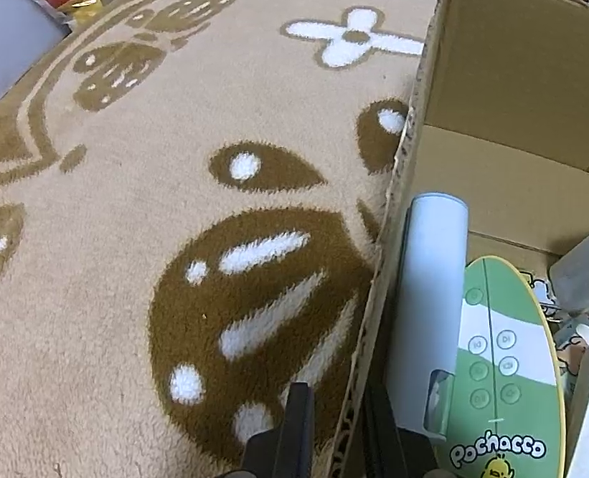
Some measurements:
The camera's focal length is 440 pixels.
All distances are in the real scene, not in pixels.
What is the direct line distance between point column 457, row 289 and point column 356, row 95?
149 mm
Check whether the distance from the camera to point column 6, row 130 is below 500 mm. True or false?
true
More than 230 mm between the camera and point column 491, row 320? True or false?
false
Who's closer to the camera, point column 162, row 203 or point column 564, row 411?
point column 564, row 411
